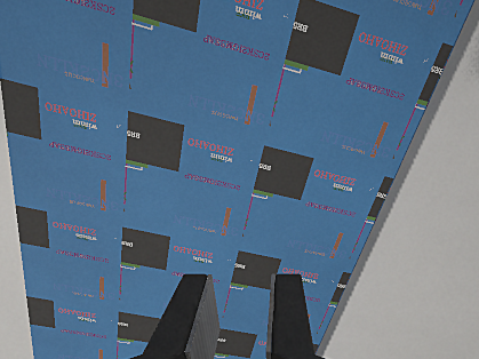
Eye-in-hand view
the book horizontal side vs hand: left
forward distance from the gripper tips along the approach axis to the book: 8.7 cm
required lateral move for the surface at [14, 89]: left
